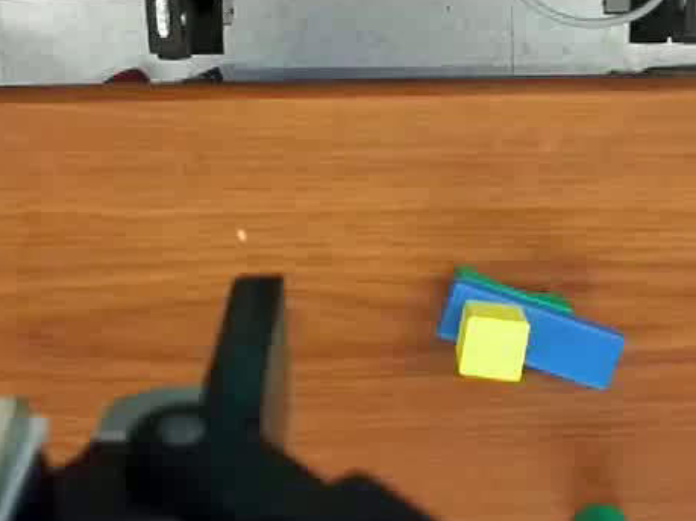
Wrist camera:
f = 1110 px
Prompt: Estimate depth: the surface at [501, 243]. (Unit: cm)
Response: It's about 59.5 centimetres away.

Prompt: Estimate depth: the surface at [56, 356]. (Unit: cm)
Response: It's about 62.8 centimetres away.

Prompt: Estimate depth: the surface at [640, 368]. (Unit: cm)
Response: It's about 60.8 centimetres away.

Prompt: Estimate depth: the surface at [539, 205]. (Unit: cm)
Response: It's about 58.9 centimetres away.

